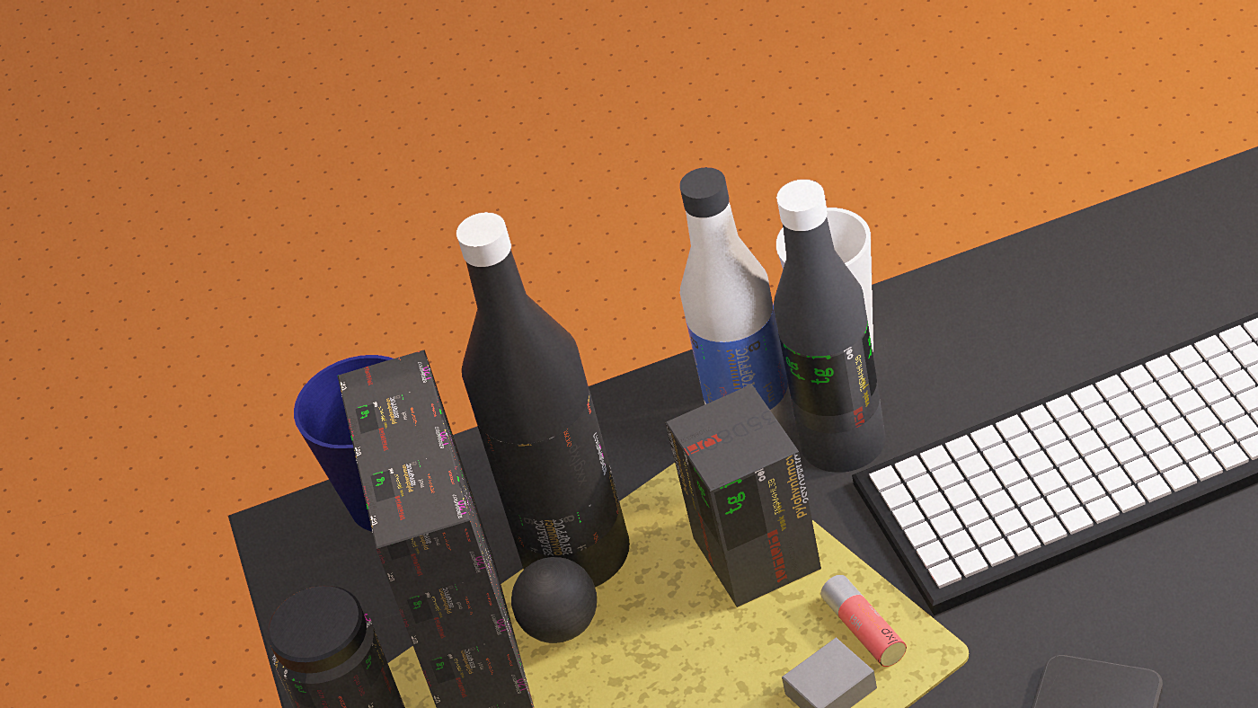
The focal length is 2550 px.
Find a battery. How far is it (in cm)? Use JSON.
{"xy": [863, 621], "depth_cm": 163.8}
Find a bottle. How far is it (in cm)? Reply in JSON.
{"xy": [825, 340], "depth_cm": 167.2}
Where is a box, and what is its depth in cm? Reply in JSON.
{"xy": [744, 494], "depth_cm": 162.4}
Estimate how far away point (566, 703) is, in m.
1.66
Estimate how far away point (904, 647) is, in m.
1.63
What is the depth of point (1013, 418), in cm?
174.7
